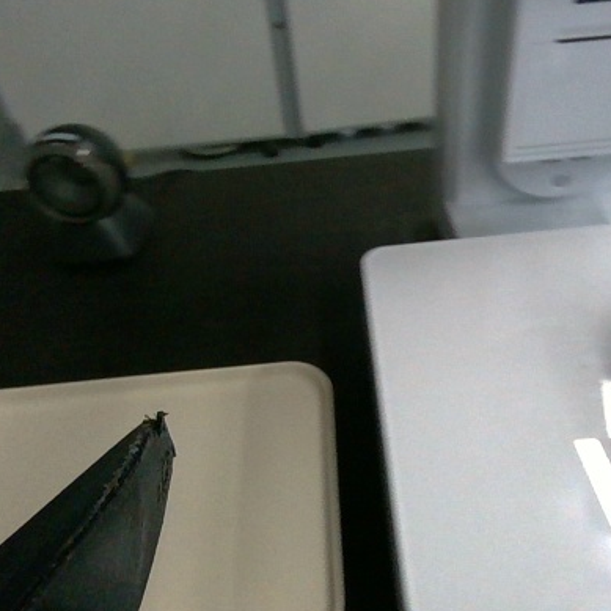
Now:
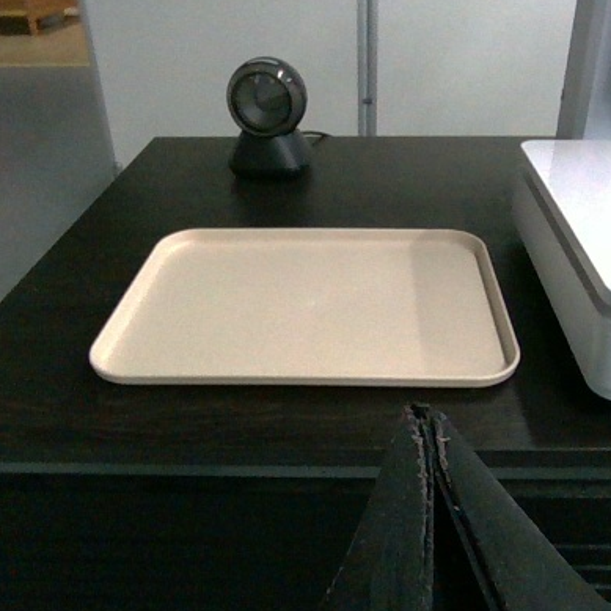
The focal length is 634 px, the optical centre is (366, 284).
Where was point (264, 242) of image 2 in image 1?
[77, 395]
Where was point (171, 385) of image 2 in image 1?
out of view
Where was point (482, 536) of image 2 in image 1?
on the gripper
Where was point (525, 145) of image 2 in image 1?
[369, 258]
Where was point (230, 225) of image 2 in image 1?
[43, 360]
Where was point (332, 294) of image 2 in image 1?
hidden
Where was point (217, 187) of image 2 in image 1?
[38, 288]
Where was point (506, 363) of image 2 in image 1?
out of view
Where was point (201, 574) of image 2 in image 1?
out of view
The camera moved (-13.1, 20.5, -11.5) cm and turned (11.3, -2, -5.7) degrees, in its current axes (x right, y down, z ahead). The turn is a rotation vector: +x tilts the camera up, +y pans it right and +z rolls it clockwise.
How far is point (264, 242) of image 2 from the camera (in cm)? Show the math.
Same point in image 1: (77, 395)
Lens distortion: small
With the camera's turn undone = (77, 395) rotated by (-11.3, 2, 5.7) degrees = (73, 497)
Parallax in y = 497 - 242 = 255 px
Pixels from centre = 497 - 284 = 213 px
Depth = (focal length × move down - pixels from centre × move ahead) / parallax = (634 × 20.5 - 213 × (-11.5)) / 255 = (12997 - (-2449.5)) / 255 = 15446.5 / 255 = 60.6 cm
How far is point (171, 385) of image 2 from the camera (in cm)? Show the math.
Same point in image 1: out of view, so can't triangulate
Estimated depth ≈ 43.0 cm
